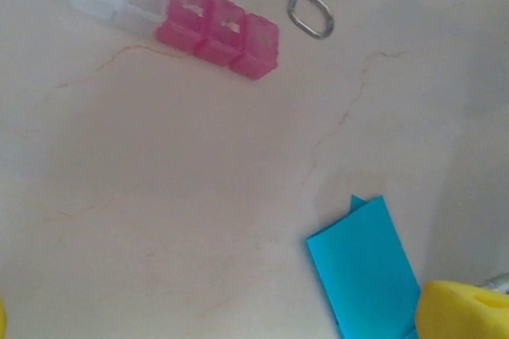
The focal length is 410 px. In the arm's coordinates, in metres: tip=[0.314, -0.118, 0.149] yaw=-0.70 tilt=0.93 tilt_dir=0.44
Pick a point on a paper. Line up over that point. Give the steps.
Paper: at (370, 288)
Going straight down, the gripper lands at: (77, 308)
Error right in the picture ≈ 0.206 m
Error up in the picture ≈ 0.011 m
Picture right, in the arm's axes = (cos(yaw), sin(yaw)) = (cos(-0.70), sin(-0.70)) = (0.765, -0.644)
Picture up, in the arm's axes = (-sin(yaw), cos(yaw)) = (0.644, 0.765)
Move = error right × picture right + error up × picture up = 0.206 × (0.765, -0.644) + 0.011 × (0.644, 0.765) = (0.165, -0.124) m
New position = tip + move = (0.314, -0.118) + (0.165, -0.124) = (0.479, -0.242) m
Length of the move = √(0.165² + (-0.124)²) = 0.206 m
Lined up already (within 0.02 m)? 0.206 ≥ 0.02, so no
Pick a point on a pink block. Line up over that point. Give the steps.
Pink block: at (219, 28)
Going straight down, the gripper lands at: (77, 308)
Error right in the picture ≈ 0.068 m
Error up in the picture ≈ 0.172 m
Picture right, in the arm's axes = (cos(yaw), sin(yaw)) = (cos(-0.70), sin(-0.70)) = (0.765, -0.644)
Picture up, in the arm's axes = (-sin(yaw), cos(yaw)) = (0.644, 0.765)
Move = error right × picture right + error up × picture up = 0.068 × (0.765, -0.644) + 0.172 × (0.644, 0.765) = (0.163, 0.088) m
New position = tip + move = (0.314, -0.118) + (0.163, 0.088) = (0.477, -0.030) m
Length of the move = √(0.163² + 0.088²) = 0.185 m
Lined up already (within 0.02 m)? 0.185 ≥ 0.02, so no
